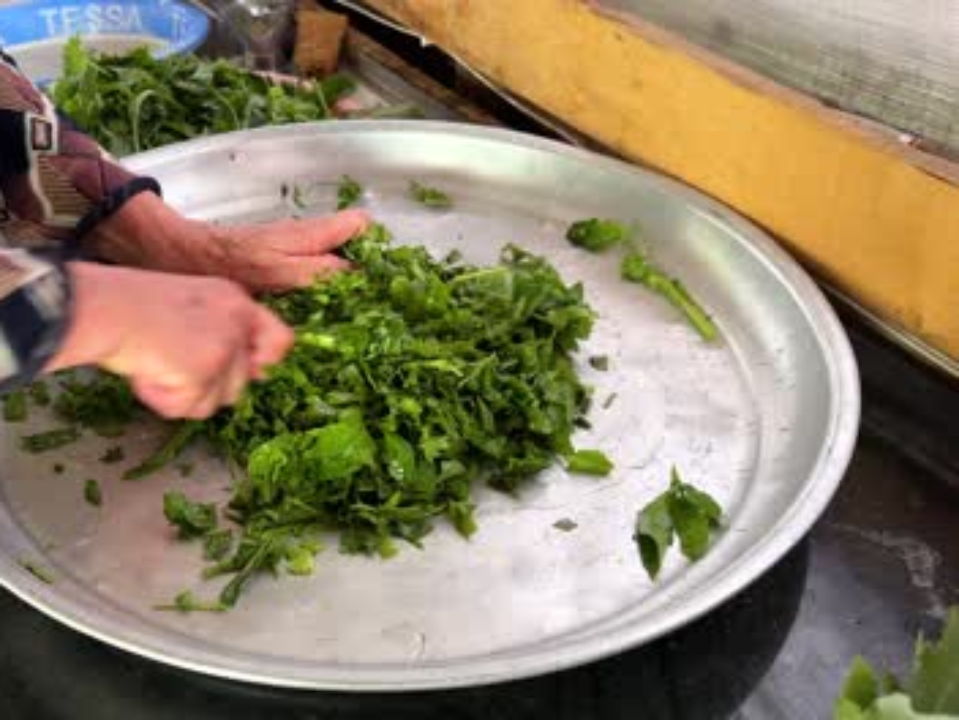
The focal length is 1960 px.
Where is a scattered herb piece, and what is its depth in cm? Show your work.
Pixel: (677, 522)
Edge pixels: (641, 557), (706, 495)
Apparent size = √((706 − 641)² + (557 − 495)²) = 90 px
True size ≈ 5.3 cm
Distance = focal length × true size / apparent size = 1960 × 5.3 / 90 = 115.4 cm
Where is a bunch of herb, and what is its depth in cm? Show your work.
Pixel: (401, 407)
Edge pixels: (178, 604), (581, 293)
Apparent size = √((581 − 178)² + (604 − 293)²) = 509 px
True size ≈ 32.0 cm
Distance = focal length × true size / apparent size = 1960 × 32.0 / 509 = 123.2 cm
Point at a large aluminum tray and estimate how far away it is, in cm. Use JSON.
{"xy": [513, 557], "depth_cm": 116.3}
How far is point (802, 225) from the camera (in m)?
1.29
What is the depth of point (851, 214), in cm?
124.7
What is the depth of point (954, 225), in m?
1.18
